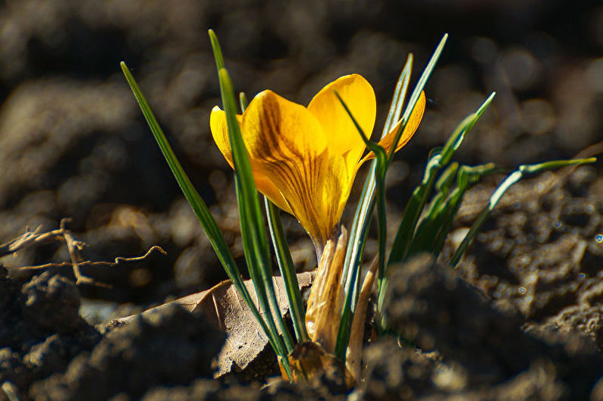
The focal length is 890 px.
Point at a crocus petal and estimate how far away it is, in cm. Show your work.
Position in the image: (293, 158)
Endpoints: (261, 93), (329, 234)
Size in the image = √((329 - 261)² + (234 - 93)²) = 157 px
Physical size ≈ 3.3 cm
Depth = focal length · physical size / size in the image = 890 · 3.3 / 157 = 18.7 cm
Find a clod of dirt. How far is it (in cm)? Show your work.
Position in the image: (52, 303)
Endpoints: (29, 282), (78, 327)
Size in the image = √((78 - 29)² + (327 - 282)²) = 67 px
Physical size ≈ 1.3 cm
Depth = focal length · physical size / size in the image = 890 · 1.3 / 67 = 17.3 cm
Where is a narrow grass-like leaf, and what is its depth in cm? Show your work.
Position in the image: (251, 214)
Endpoints: (211, 32), (287, 372)
Size in the image = √((287 - 211)² + (372 - 32)²) = 348 px
Physical size ≈ 6.9 cm
Depth = focal length · physical size / size in the image = 890 · 6.9 / 348 = 17.6 cm
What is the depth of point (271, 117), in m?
0.180
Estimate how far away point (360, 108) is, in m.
0.194
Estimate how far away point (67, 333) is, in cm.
17.6
